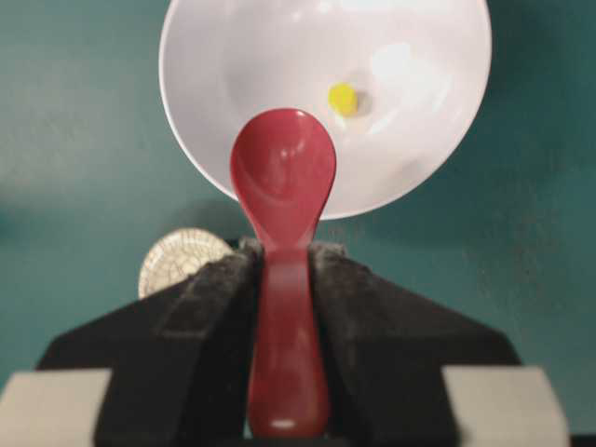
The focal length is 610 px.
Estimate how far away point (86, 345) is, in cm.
8.3
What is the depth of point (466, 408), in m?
0.073
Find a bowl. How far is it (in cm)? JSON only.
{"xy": [238, 60], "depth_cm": 31.7}
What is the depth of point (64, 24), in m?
0.376
